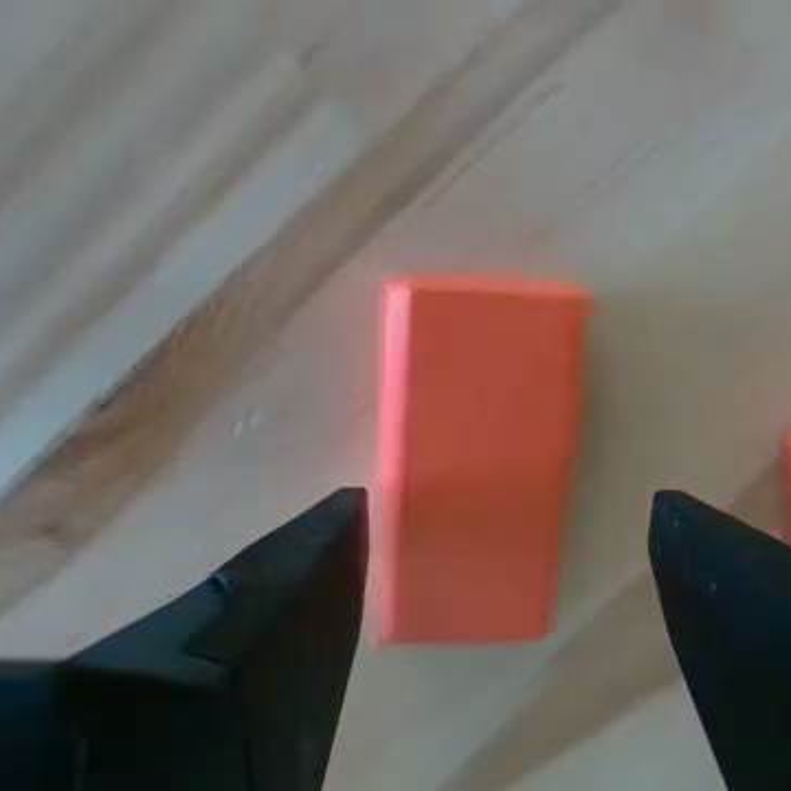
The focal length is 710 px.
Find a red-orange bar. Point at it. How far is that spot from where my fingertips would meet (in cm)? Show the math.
Where the fingertips would meet: pixel (524, 526), depth ≈ 11.0 cm
Red-orange bar: pixel (475, 460), depth ≈ 11.4 cm
Forward = object depth - fingertip depth = 11.4 - 11.0 = 0.4 cm
Right of the fingertips ≈ -0.7 cm
Down from the fingertips ≈ -1.0 cm
Total distance = sqrt(forward^2 + right^2 + down^2) = sqrt(0.4^2 + (-0.7)^2 + (-1.0)^2) = 1.3 cm
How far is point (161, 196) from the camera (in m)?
0.107
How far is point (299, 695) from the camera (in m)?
0.074
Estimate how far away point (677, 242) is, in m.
0.123
